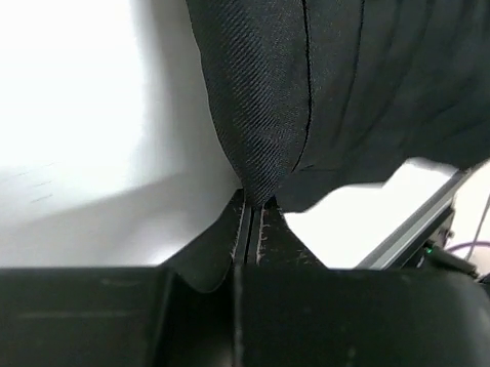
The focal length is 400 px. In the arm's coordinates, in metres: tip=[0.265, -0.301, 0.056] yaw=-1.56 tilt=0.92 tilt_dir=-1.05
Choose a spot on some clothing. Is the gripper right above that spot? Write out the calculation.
Clothing: at (371, 38)
Where the gripper would land: (186, 164)
Error right in the picture ≈ 0.091 m
Error up in the picture ≈ 0.044 m
Picture right, in the arm's axes = (cos(yaw), sin(yaw)) = (cos(-1.56), sin(-1.56)) = (0.011, -1.000)
Picture up, in the arm's axes = (-sin(yaw), cos(yaw)) = (1.000, 0.011)
Move = error right × picture right + error up × picture up = 0.091 × (0.011, -1.000) + 0.044 × (1.000, 0.011) = (0.045, -0.091) m
Target = tip + move = (0.265, -0.301) + (0.045, -0.091) = (0.310, -0.392) m
Distance to move = √(0.045² + (-0.091)²) = 0.102 m
Lined up (within 0.02 m)? 0.102 ≥ 0.02, so no
